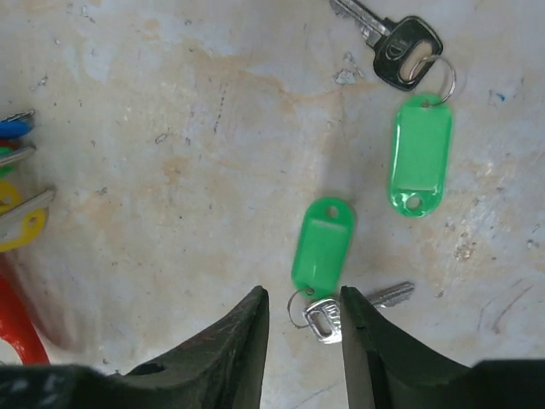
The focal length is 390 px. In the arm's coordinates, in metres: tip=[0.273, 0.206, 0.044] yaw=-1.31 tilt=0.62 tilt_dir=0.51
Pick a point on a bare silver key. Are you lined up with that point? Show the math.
Bare silver key: pixel (321, 314)
Going straight down, the gripper lands at: (319, 267)
Offset right in the picture ≈ 0.001 m
Offset up in the picture ≈ -0.025 m
Picture right, in the arm's axes = (cos(yaw), sin(yaw)) = (cos(-1.31), sin(-1.31)) = (0.258, -0.966)
Picture up, in the arm's axes = (-sin(yaw), cos(yaw)) = (0.966, 0.258)
Move = offset right * picture right + offset up * picture up = 0.001 * (0.258, -0.966) + (-0.025) * (0.966, 0.258) = (-0.024, -0.007) m
Target = tip + move = (0.273, 0.206) + (-0.024, -0.007) = (0.249, 0.199) m
Length of the move = sqrt((-0.024)^2 + (-0.007)^2) = 0.025 m
Lined up (within 0.02 m)? 0.025 >= 0.02, so no
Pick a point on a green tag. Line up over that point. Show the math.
Green tag: pixel (422, 128)
Going straight down, the gripper lands at: (319, 267)
Offset right in the picture ≈ 0.040 m
Offset up in the picture ≈ 0.062 m
Picture right, in the arm's axes = (cos(yaw), sin(yaw)) = (cos(-1.31), sin(-1.31)) = (0.258, -0.966)
Picture up, in the arm's axes = (-sin(yaw), cos(yaw)) = (0.966, 0.258)
Move = offset right * picture right + offset up * picture up = 0.040 * (0.258, -0.966) + 0.062 * (0.966, 0.258) = (0.070, -0.023) m
Target = tip + move = (0.273, 0.206) + (0.070, -0.023) = (0.343, 0.183) m
Length of the move = sqrt(0.070^2 + (-0.023)^2) = 0.074 m
Lined up before the move (within 0.02 m)? 0.074 >= 0.02, so no
